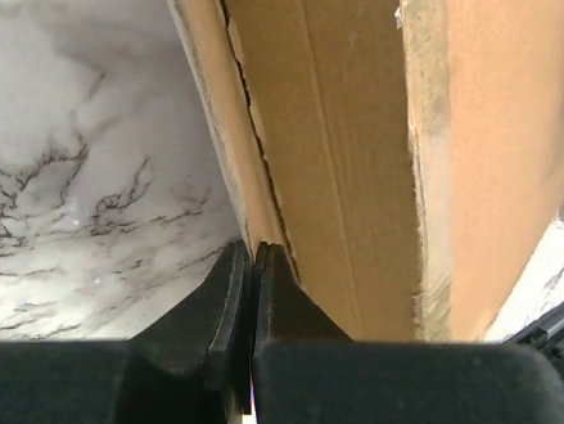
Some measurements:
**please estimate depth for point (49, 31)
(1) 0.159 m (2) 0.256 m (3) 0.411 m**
1

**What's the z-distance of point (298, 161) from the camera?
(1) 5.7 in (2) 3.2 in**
1

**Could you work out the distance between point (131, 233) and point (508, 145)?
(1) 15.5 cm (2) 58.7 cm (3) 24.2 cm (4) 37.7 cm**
1

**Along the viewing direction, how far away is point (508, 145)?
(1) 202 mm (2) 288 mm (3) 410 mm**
1

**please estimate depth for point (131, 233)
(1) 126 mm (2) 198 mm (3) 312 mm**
2

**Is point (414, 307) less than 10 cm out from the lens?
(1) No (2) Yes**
1

